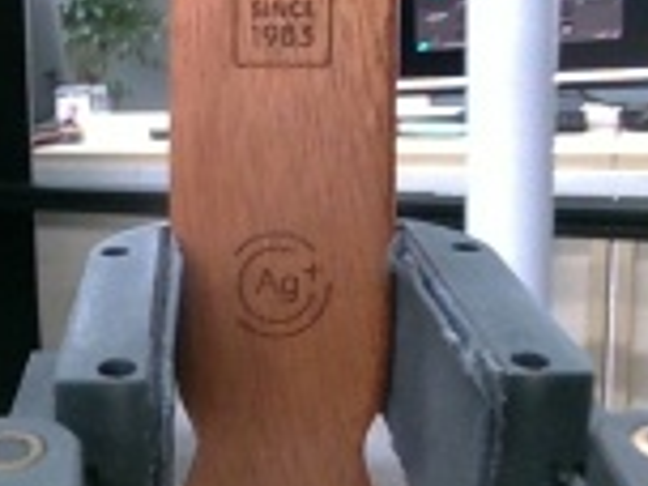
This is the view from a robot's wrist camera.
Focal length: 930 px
Compare the depth of pixel <78, 95> and pixel <620, 373>; which is closer to the camera?
Options: pixel <78, 95> | pixel <620, 373>
Answer: pixel <620, 373>
If you measured straight from pixel <53, 108> to pixel <78, 95> with a ruler, what would you get?
Options: 0.3 feet | 0.2 feet
Answer: 0.3 feet
Order pixel <274, 104> and pixel <53, 108> by distance to the camera: which is closest?
Options: pixel <274, 104> | pixel <53, 108>
Answer: pixel <274, 104>
Checking: how far is pixel <262, 206> from my camera right now?
Options: 0.6 feet | 1.3 feet | 0.3 feet | 2.6 feet
Answer: 0.3 feet
What's the depth to pixel <641, 274>?
Options: 3.0 feet | 4.8 feet
Answer: 4.8 feet
How far is pixel <257, 74> from where the picture was taken?
Options: 0.2 feet | 0.6 feet | 0.1 feet | 0.3 feet
Answer: 0.3 feet
Distance from pixel <274, 104> to pixel <641, 274>?
Options: 4.7 feet | 17.7 feet | 9.1 feet
Answer: 4.7 feet
Can you measure pixel <620, 373> to pixel <257, 74>?
Options: 4.9 feet | 8.6 feet
Answer: 4.9 feet
